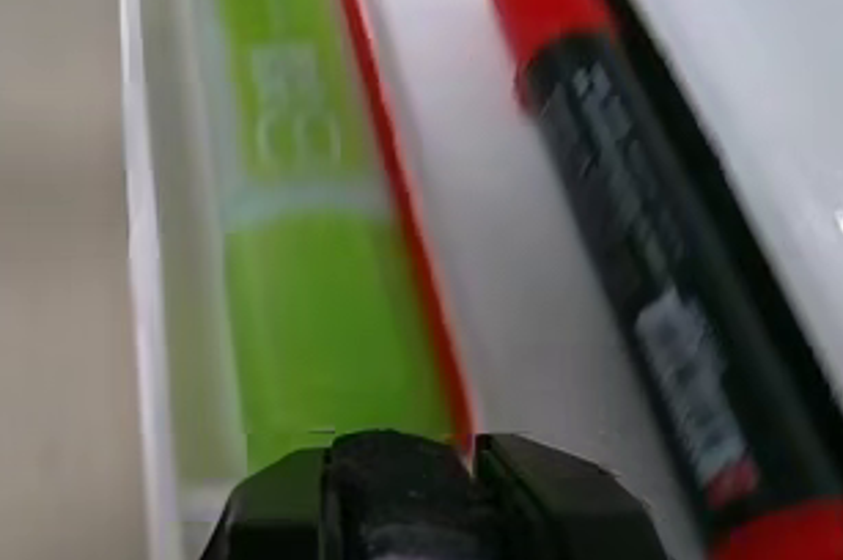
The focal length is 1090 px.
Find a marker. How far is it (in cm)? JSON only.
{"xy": [783, 533], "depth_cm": 12.9}
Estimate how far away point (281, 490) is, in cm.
8.3
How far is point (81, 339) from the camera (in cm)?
17.1
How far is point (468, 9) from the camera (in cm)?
21.0
